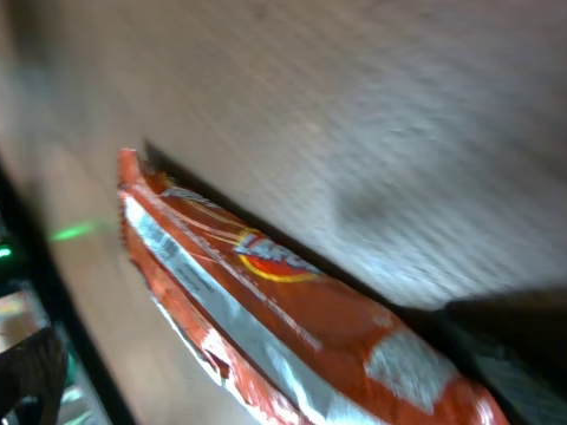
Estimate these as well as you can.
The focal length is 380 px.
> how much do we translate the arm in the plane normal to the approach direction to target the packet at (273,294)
0.8 centimeters to the right, then 0.3 centimeters up
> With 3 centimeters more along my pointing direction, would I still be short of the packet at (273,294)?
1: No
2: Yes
1
